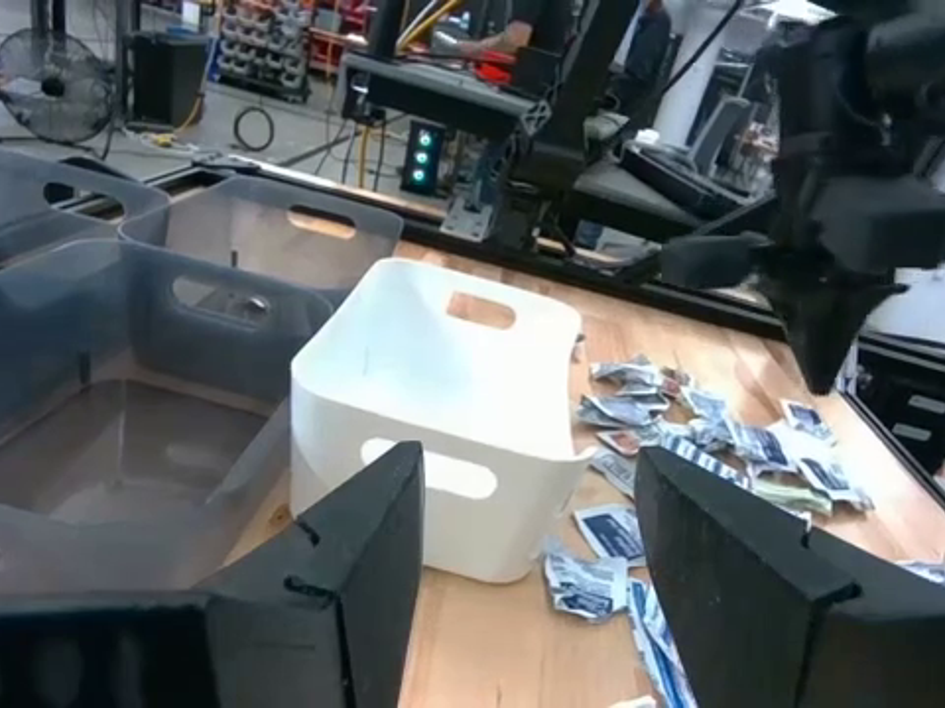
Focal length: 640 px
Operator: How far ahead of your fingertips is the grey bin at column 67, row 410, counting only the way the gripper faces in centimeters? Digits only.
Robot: 23.6
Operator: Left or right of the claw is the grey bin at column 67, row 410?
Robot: left
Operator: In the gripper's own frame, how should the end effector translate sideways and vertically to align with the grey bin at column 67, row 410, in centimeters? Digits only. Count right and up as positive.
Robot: -24.8, -9.6
